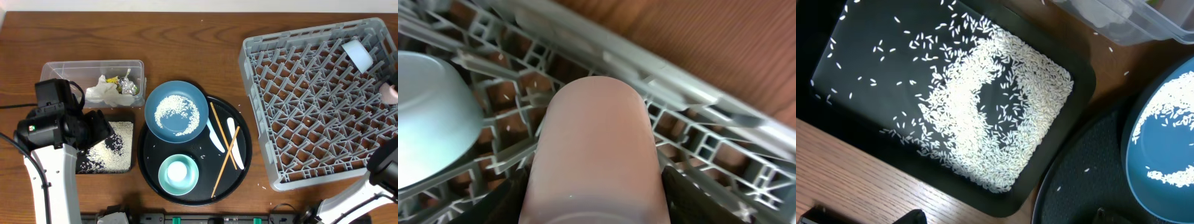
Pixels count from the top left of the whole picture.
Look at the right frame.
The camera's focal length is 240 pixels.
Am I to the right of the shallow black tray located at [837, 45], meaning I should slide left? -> Yes.
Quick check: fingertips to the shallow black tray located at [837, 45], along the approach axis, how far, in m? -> Approx. 0.199 metres.
